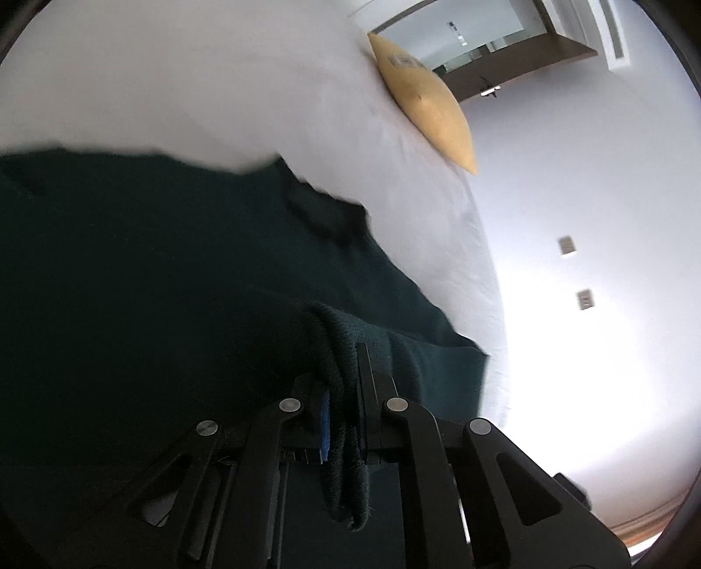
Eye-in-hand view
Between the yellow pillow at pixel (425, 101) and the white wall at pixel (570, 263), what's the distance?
I get 1280 millimetres.
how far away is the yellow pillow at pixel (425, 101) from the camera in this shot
The camera is 506 millimetres from the yellow pillow at pixel (425, 101).
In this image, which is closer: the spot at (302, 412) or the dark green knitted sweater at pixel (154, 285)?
It looks like the spot at (302, 412) is nearer.
